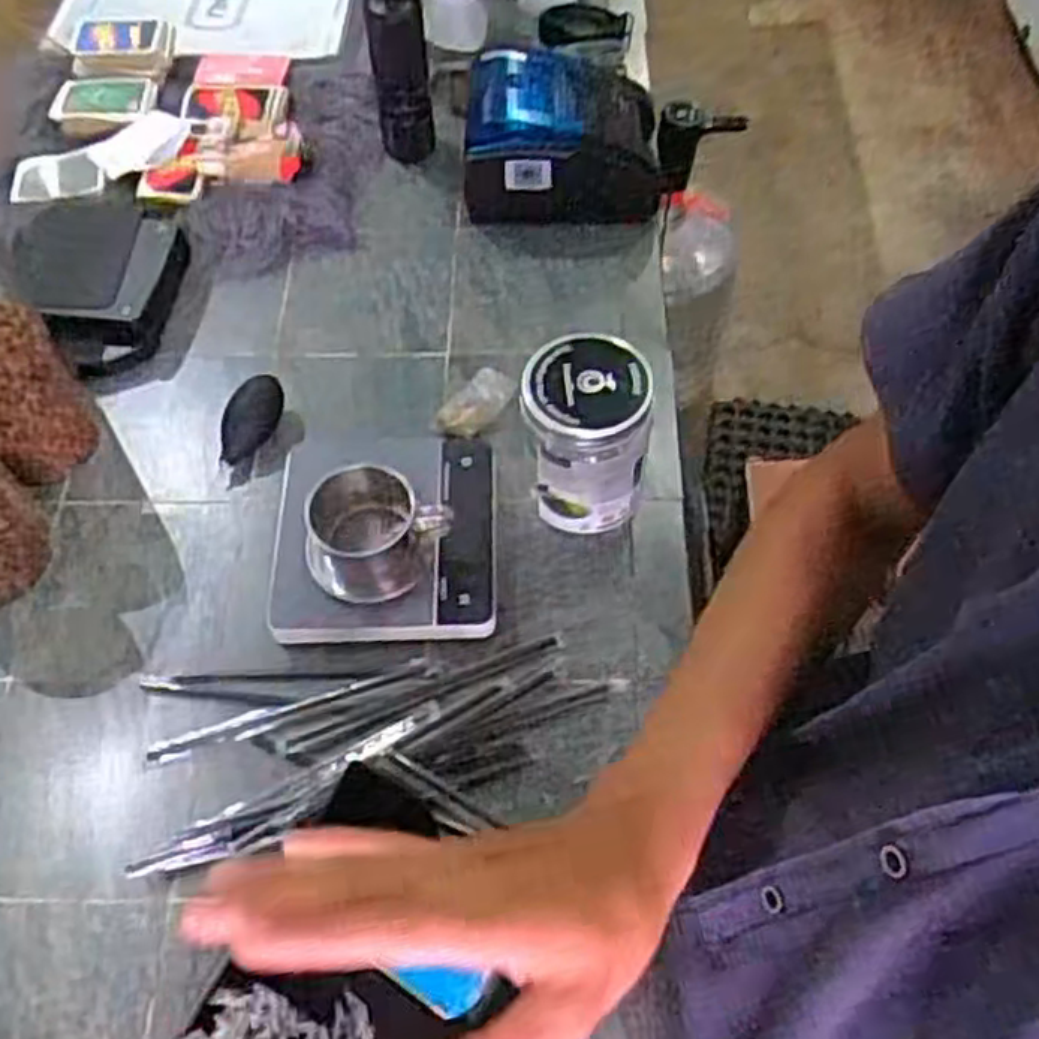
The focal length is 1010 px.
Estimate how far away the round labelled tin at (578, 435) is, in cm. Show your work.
Opposite edges: (586, 333), (586, 535)
Actual span ≈ 14.7 cm
Apparent span = 535 - 333 = 202 px
Distance = focal length × actual span / apparent span = 1010 × 14.7 / 202 = 73.5 cm
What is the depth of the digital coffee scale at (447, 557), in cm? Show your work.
Opposite edges: (275, 541), (495, 541)
Actual span ≈ 16.2 cm
Apparent span = 495 - 275 = 220 px
Distance = focal length × actual span / apparent span = 1010 × 16.2 / 220 = 74.4 cm
